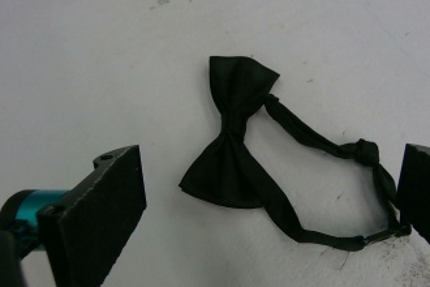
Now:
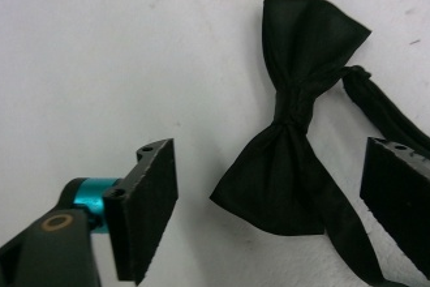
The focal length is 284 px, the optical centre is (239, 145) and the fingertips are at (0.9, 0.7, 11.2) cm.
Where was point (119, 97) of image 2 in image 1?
[108, 128]
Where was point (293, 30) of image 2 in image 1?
[229, 77]
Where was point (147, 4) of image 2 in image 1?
[128, 65]
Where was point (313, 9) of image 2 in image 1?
[241, 63]
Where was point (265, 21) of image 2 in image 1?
[211, 72]
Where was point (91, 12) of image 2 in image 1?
[86, 71]
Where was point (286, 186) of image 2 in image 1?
[231, 174]
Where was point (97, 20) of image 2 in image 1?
[90, 77]
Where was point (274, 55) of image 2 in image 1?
[218, 93]
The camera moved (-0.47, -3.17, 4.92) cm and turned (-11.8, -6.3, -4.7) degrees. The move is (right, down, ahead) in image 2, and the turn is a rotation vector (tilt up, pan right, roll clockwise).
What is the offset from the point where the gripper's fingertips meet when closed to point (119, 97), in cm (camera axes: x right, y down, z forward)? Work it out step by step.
Match in image 1: (108, 128)
Lens distortion: small
Without the rotation = (108, 128) rotated by (11.8, 6.3, 4.7) degrees = (144, 60)
Parallax in y = 60 - 97 = -37 px
Pixels from centre = 60 - 145 = -85 px
Depth = (focal length · move down - pixels from centre · move ahead) / parallax = (284 · (-3.17) - (-85) · 4.92) / (-37) = (-900.28 - (-418.2)) / (-37) = -482.08 / (-37) = 13.0 cm
Right of the camera = (x - centre x) · depth / focal length = (119 - 239) · 13.0 / 284 = -5.5 cm
Down from the camera = (y - centre y) · depth / focal length = (97 - 145) · 13.0 / 284 = -2.2 cm
From the fingertips = (right, down, depth) - fingertips = (-5.5, -2.2, 13.0) - (0.9, 0.7, 11.2) = (-6.4, -2.9, 1.8) cm
Would the fingertips close on that exact spot? no
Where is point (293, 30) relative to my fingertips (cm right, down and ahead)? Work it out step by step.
Match in image 1: (229, 77)
Lens distortion: small
Without the rotation = (229, 77) rotated by (11.8, 6.3, 4.7) degrees = (269, 11)
Parallax in x = 269 - 293 = -24 px
Pixels from centre = 269 - 239 = 30 px
Depth = (focal length · move right - pixels from centre · move ahead) / parallax = (284 · (-0.47) - 30 · 4.92) / (-24) = (-133.48 - 147.6) / (-24) = -281.08 / (-24) = 11.7 cm
Right of the camera = (x - centre x) · depth / focal length = (293 - 239) · 11.7 / 284 = 2.2 cm
Down from the camera = (y - centre y) · depth / focal length = (30 - 145) · 11.7 / 284 = -4.7 cm
From the fingertips = (right, down, depth) - fingertips = (2.2, -4.7, 11.7) - (0.9, 0.7, 11.2) = (1.3, -5.4, 0.5) cm
Would the fingertips close on that exact spot? no
